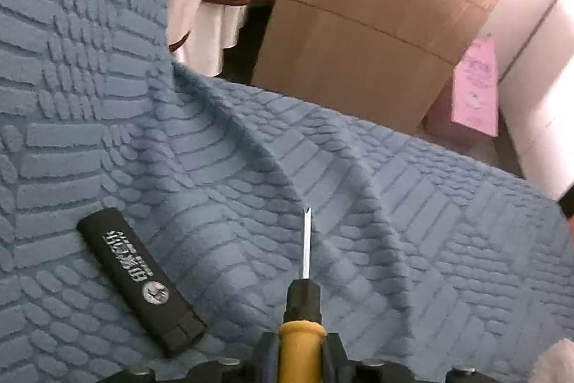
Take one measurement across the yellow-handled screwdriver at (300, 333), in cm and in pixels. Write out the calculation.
Real size ~ 1.7 cm
Edge pixels: (278, 333), (326, 334)
Size in pixels = sqrt((326 - 278)**2 + (334 - 333)**2) = 48 px
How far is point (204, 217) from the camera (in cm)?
22.0
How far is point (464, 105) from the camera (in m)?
1.017
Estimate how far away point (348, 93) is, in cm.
90.7
